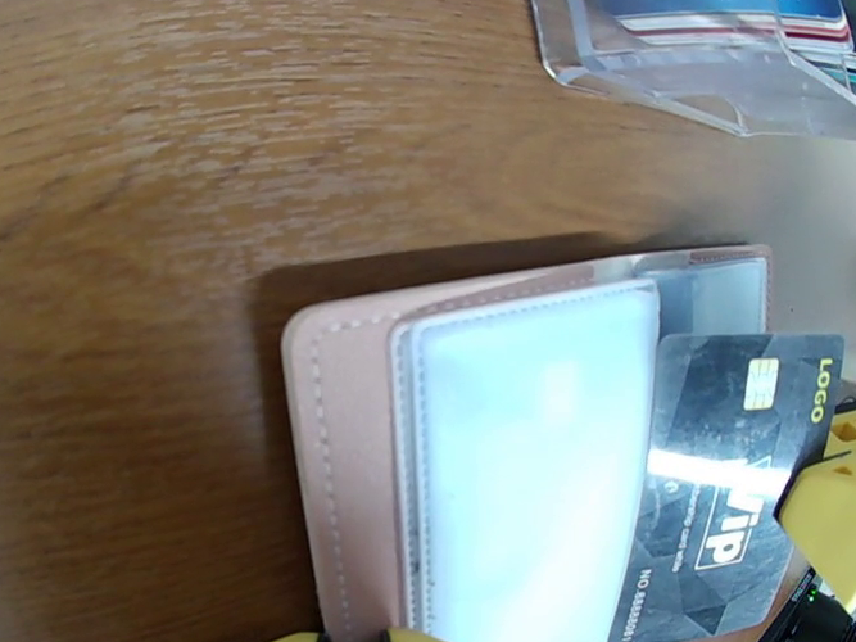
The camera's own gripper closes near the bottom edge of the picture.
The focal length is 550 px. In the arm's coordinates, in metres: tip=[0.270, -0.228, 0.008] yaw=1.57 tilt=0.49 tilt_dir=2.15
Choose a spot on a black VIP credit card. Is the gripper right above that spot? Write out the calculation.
Black VIP credit card: at (742, 411)
Where the gripper would land: (374, 640)
Gap right in the image ~ 0.080 m
Gap up in the image ~ 0.038 m
Image right, in the arm's axes = (cos(yaw), sin(yaw)) = (cos(1.57), sin(1.57)) = (0.001, 1.000)
Image up, in the arm's axes = (-sin(yaw), cos(yaw)) = (-1.000, 0.001)
Move = gap right * image right + gap up * image up = 0.080 * (0.001, 1.000) + 0.038 * (-1.000, 0.001) = (-0.038, 0.080) m
Target = tip + move = (0.270, -0.228) + (-0.038, 0.080) = (0.232, -0.148) m
Distance to move = sqrt((-0.038)**2 + 0.080**2) = 0.089 m
Lined up (within 0.02 m)? 0.089 >= 0.02, so no
